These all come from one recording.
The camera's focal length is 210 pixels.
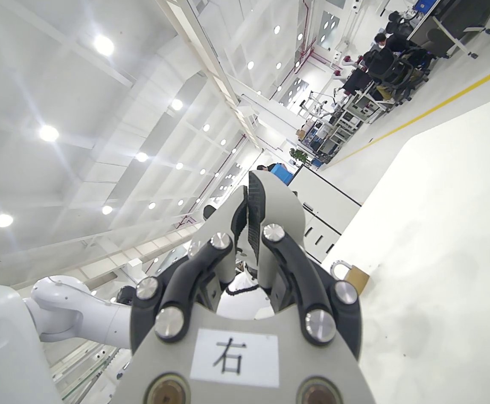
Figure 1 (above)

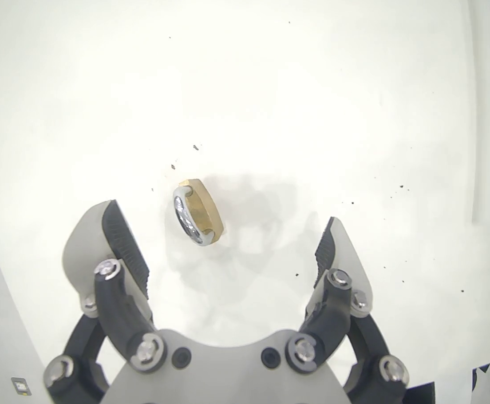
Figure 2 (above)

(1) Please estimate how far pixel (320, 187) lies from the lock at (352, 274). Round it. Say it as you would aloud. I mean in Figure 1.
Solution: one hundred seventy-seven centimetres
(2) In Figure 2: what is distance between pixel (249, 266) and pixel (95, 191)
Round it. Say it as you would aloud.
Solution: fifteen centimetres
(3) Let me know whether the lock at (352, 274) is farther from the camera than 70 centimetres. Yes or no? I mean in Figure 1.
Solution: no
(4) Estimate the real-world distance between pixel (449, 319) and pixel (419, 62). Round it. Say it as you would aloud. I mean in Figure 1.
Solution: five hundred seventeen centimetres
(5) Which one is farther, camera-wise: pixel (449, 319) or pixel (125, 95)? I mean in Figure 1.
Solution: pixel (125, 95)
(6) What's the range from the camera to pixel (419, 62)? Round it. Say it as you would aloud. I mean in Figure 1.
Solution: three hundred forty-one centimetres
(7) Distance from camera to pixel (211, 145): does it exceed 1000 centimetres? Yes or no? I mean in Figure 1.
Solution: no
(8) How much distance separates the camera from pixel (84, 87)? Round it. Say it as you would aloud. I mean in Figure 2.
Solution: sixteen centimetres
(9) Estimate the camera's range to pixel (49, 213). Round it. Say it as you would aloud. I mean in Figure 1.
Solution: three hundred twenty-one centimetres
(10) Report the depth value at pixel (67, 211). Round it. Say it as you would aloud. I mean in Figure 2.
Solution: seventeen centimetres
